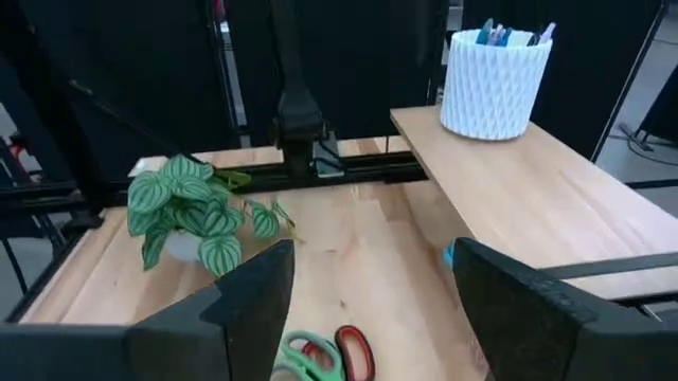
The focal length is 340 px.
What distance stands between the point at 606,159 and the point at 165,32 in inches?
103.52

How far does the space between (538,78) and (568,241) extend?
221 mm

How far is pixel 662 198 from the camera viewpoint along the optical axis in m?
1.853

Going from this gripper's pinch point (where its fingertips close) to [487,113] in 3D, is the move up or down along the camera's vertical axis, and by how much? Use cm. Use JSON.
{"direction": "up", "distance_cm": 11.9}

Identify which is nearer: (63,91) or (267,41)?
(63,91)

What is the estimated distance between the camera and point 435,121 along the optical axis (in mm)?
530

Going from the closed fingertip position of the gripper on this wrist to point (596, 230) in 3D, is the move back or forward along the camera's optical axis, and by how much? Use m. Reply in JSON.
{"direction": "forward", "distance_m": 0.206}

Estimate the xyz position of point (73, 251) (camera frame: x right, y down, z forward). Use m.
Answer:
(-0.413, 0.090, 0.526)

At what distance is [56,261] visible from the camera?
511 millimetres

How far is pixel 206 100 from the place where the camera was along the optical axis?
1.384 meters

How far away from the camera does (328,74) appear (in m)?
1.319

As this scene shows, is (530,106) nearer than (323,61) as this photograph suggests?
Yes

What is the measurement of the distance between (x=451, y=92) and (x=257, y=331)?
0.454 metres

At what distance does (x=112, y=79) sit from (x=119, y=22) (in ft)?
0.697

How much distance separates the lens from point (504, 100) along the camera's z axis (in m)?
0.420

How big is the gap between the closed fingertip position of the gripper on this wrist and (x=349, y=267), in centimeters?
38.4

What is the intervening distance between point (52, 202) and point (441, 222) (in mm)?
683

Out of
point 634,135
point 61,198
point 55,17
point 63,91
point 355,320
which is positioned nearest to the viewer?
point 355,320

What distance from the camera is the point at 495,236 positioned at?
312 mm

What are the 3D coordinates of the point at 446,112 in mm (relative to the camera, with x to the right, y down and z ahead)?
(149, -114, 484)

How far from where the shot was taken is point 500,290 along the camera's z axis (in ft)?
0.262

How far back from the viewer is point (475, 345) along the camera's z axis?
371 millimetres

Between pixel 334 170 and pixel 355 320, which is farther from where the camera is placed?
pixel 334 170

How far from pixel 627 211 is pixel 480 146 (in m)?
0.174

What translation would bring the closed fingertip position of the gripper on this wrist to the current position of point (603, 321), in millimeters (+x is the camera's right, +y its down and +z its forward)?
(34, 3, -51)

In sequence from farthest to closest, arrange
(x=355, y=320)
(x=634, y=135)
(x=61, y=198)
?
(x=634, y=135) > (x=61, y=198) > (x=355, y=320)

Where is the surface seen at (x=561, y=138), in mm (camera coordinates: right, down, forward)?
(1088, -271, 1676)
